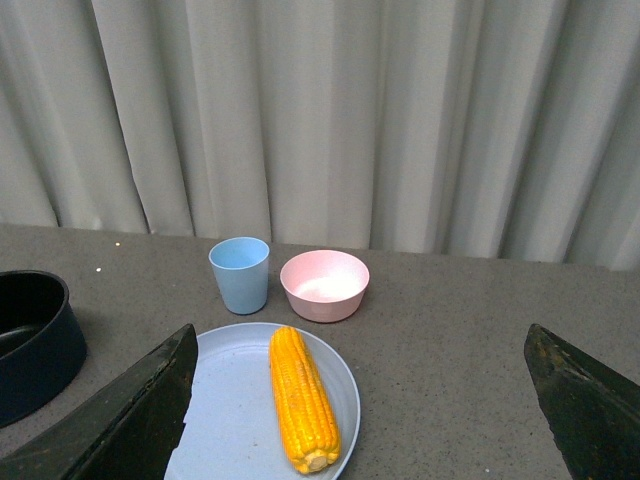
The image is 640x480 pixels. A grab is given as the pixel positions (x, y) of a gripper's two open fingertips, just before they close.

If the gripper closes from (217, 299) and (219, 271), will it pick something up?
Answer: Yes

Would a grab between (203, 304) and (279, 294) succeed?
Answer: No

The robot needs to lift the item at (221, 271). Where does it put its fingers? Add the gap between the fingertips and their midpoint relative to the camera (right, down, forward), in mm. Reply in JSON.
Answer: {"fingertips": [[212, 288], [276, 278]], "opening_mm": 81, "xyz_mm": [-96, 49, 506]}

